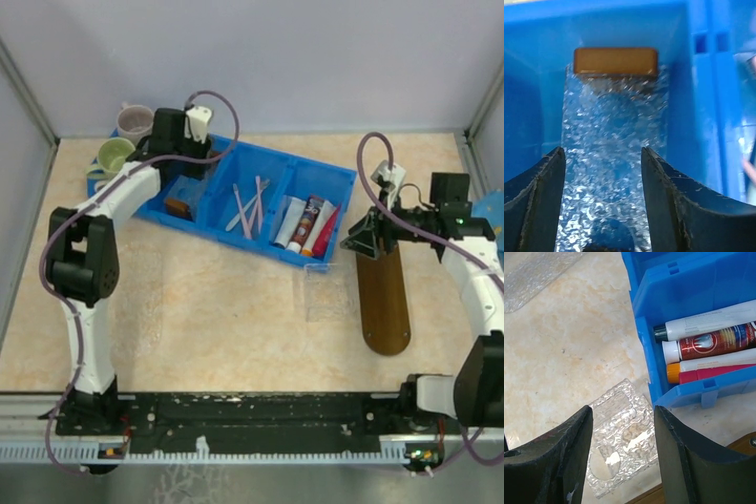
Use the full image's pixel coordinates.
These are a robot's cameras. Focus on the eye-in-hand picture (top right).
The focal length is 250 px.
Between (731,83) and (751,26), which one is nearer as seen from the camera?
(731,83)

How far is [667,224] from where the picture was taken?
0.09m

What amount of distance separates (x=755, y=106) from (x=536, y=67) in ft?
0.68

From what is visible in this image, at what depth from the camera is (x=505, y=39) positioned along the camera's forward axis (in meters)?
0.16

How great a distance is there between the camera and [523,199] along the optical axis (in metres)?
0.07

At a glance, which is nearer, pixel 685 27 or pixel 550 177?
pixel 550 177

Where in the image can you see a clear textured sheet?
[614, 127]

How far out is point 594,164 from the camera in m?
0.19

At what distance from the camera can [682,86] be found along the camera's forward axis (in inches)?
6.24

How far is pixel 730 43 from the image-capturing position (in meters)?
0.14

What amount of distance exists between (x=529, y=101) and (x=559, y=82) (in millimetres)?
39

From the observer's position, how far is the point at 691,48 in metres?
0.14

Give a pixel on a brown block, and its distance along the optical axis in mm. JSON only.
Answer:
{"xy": [615, 61], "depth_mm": 172}

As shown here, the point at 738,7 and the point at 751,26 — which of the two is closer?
the point at 738,7

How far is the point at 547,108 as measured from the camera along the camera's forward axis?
0.818 ft

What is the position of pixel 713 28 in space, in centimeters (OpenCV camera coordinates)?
(4.4, -5.2, 13.8)

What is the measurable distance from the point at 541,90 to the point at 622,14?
0.14 m

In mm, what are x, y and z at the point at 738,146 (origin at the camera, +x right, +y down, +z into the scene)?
(56, 11, 137)

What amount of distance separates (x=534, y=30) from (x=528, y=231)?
5.06 inches
